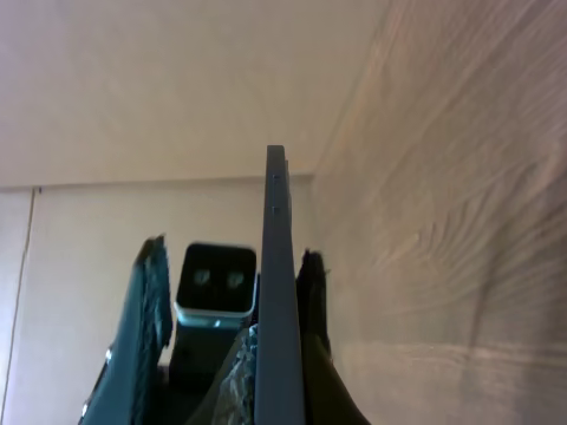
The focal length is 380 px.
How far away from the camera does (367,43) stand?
19.51 inches

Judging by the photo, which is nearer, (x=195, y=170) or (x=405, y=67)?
(x=405, y=67)

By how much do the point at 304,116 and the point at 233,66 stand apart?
0.575 ft

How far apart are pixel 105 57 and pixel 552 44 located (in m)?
0.469

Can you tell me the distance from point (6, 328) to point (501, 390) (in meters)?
0.924

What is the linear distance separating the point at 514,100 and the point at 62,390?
92.9 cm

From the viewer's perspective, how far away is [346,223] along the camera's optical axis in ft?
2.216

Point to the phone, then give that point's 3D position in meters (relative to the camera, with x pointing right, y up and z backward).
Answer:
[275,247], at (-0.002, -0.009, -0.102)

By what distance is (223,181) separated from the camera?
3.154 ft

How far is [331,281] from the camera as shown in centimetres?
82.3

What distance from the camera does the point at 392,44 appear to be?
437 millimetres

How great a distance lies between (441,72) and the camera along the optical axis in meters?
0.350

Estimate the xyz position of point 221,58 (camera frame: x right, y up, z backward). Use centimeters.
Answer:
(-8.1, 20.1, -50.1)

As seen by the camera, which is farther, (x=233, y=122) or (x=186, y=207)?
(x=186, y=207)

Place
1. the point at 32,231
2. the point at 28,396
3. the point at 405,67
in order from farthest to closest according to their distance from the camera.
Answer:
the point at 32,231 > the point at 28,396 > the point at 405,67

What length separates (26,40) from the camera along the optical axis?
442 mm

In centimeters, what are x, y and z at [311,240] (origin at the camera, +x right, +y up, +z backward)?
(6.7, -6.6, -91.6)

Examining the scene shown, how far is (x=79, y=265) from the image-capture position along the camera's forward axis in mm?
868
